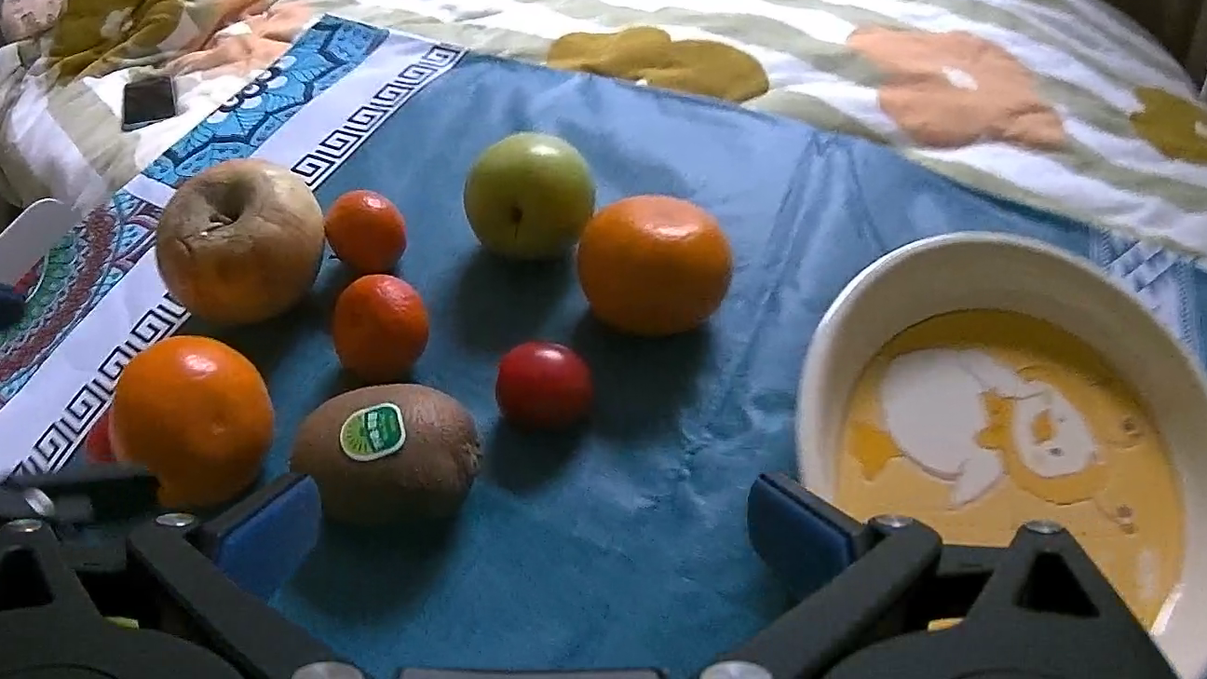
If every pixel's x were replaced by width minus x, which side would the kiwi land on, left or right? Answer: Right
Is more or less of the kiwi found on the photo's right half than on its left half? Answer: Less
